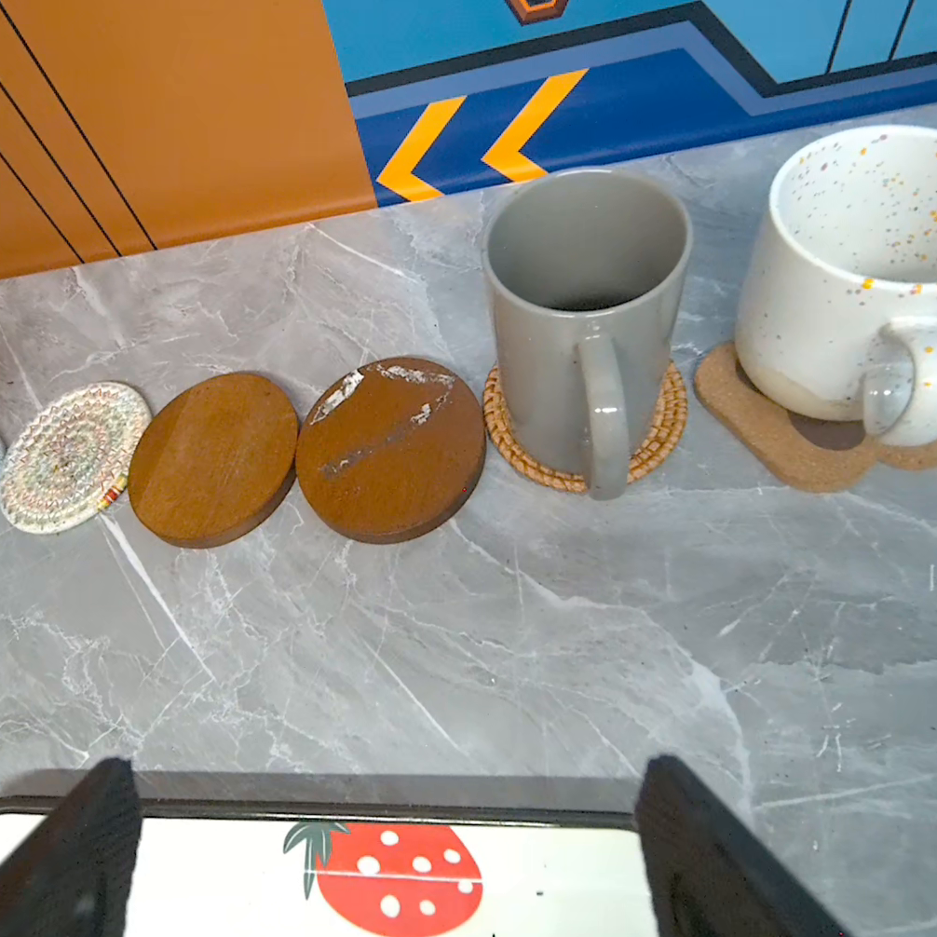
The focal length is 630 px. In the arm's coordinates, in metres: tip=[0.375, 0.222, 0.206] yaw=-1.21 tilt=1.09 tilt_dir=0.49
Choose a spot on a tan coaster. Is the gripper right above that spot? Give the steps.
Tan coaster: at (819, 454)
Where the gripper would land: (509, 853)
Error right in the picture: about 0.162 m
Error up in the picture: about 0.147 m
Picture right, in the arm's axes = (cos(yaw), sin(yaw)) = (cos(-1.21), sin(-1.21)) = (0.353, -0.936)
Picture up, in the arm's axes = (-sin(yaw), cos(yaw)) = (0.936, 0.353)
Move = error right * picture right + error up * picture up = 0.162 * (0.353, -0.936) + 0.147 * (0.936, 0.353) = (0.195, -0.100) m
New position = tip + move = (0.375, 0.222) + (0.195, -0.100) = (0.570, 0.122) m
Length of the move = sqrt(0.195^2 + (-0.100)^2) = 0.219 m
Lined up (within 0.02 m)? 0.219 >= 0.02, so no
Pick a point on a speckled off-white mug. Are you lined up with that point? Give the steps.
Speckled off-white mug: at (905, 218)
Where the gripper would land: (509, 853)
Error right in the picture: about 0.210 m
Error up in the picture: about 0.222 m
Picture right, in the arm's axes = (cos(yaw), sin(yaw)) = (cos(-1.21), sin(-1.21)) = (0.353, -0.936)
Picture up, in the arm's axes = (-sin(yaw), cos(yaw)) = (0.936, 0.353)
Move = error right * picture right + error up * picture up = 0.210 * (0.353, -0.936) + 0.222 * (0.936, 0.353) = (0.282, -0.118) m
New position = tip + move = (0.375, 0.222) + (0.282, -0.118) = (0.657, 0.104) m
Length of the move = sqrt(0.282^2 + (-0.118)^2) = 0.306 m
Lined up (within 0.02 m)? 0.306 >= 0.02, so no
